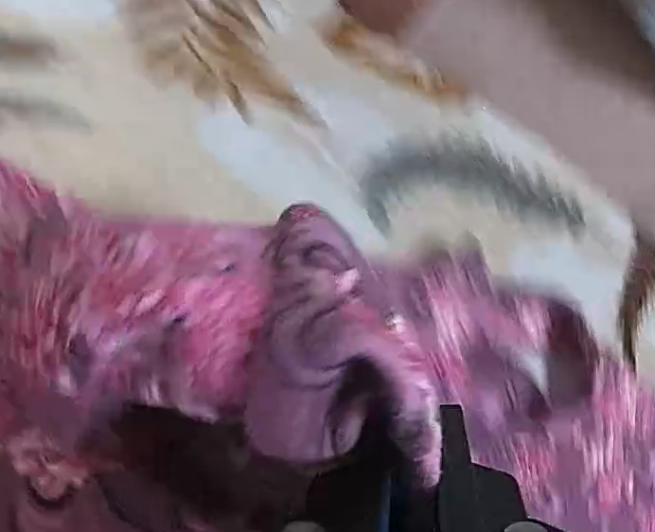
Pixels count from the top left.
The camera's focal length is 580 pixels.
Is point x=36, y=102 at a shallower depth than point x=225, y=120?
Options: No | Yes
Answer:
Yes
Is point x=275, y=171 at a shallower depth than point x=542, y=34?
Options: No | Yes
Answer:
Yes
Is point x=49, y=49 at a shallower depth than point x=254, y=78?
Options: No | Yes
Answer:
Yes
